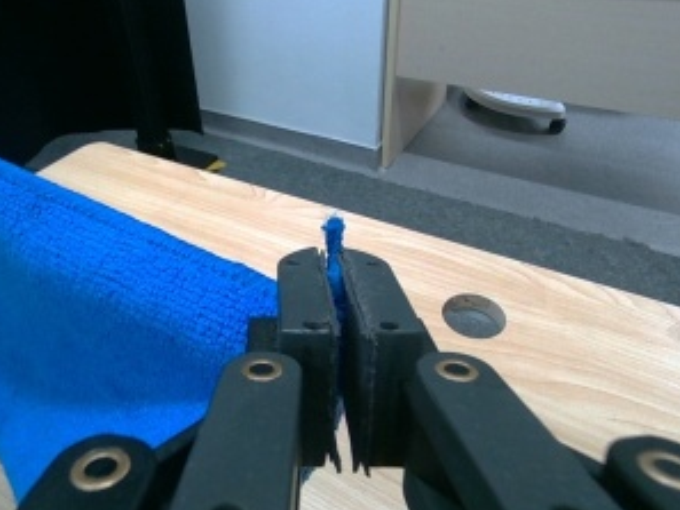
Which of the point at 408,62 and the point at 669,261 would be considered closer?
the point at 669,261

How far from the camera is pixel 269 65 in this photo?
168.9 cm

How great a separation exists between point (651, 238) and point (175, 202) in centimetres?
132.5

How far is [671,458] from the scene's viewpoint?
0.058 m

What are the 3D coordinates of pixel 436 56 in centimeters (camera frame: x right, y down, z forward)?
(26.7, -56.3, 144.4)

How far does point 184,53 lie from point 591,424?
156.0cm

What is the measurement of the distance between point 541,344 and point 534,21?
113.5 cm

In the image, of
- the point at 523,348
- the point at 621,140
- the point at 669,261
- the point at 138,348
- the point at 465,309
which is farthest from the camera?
the point at 621,140

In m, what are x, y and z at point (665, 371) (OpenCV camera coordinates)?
(0.230, 0.083, 0.380)

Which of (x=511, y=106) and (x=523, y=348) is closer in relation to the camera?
(x=523, y=348)

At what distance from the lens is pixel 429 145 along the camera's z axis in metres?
1.813

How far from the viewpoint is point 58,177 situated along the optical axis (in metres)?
0.590

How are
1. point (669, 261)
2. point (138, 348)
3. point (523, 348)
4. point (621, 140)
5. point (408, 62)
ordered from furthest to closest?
point (621, 140)
point (408, 62)
point (669, 261)
point (523, 348)
point (138, 348)

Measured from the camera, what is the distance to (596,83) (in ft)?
4.251

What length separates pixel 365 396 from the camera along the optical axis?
0.077 meters

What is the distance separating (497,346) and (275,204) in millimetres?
271

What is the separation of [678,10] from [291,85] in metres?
1.043

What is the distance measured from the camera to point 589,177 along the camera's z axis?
1639 millimetres

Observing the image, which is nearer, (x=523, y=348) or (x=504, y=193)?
(x=523, y=348)

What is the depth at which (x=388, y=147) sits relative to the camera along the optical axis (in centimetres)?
166.9

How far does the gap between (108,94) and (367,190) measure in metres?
0.964

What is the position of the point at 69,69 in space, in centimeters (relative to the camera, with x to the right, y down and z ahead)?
(-87.4, -60.2, 152.1)

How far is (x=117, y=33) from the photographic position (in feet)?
4.803
